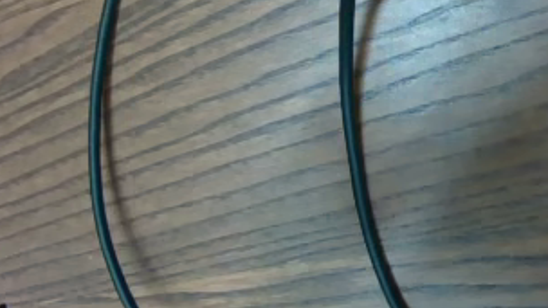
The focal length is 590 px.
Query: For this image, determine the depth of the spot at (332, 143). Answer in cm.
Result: 21.0cm, roughly.
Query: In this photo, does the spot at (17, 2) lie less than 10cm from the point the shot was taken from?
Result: nope
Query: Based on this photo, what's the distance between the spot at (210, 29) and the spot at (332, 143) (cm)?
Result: Close to 6.3cm.
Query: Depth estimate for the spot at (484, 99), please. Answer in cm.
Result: Approximately 19.1cm.
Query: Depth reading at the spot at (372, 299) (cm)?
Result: The spot at (372, 299) sits about 21.5cm away.
